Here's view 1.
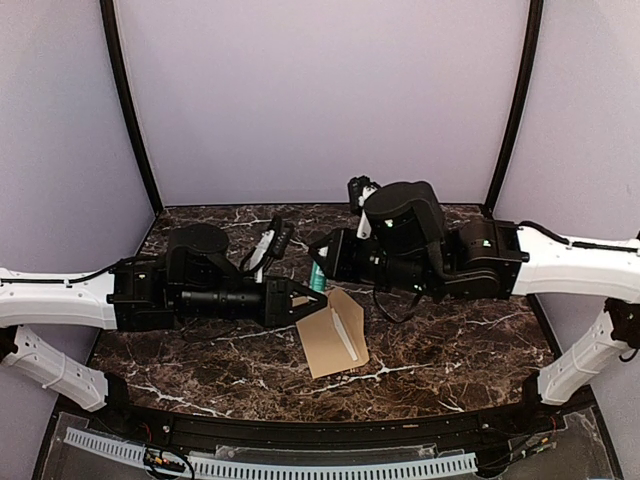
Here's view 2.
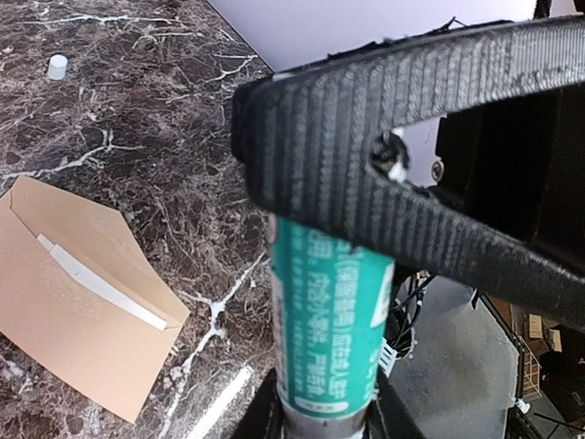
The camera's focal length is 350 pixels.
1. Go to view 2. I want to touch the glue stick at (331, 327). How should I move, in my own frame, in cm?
right 0.0 cm, up 4.3 cm and back 1.9 cm
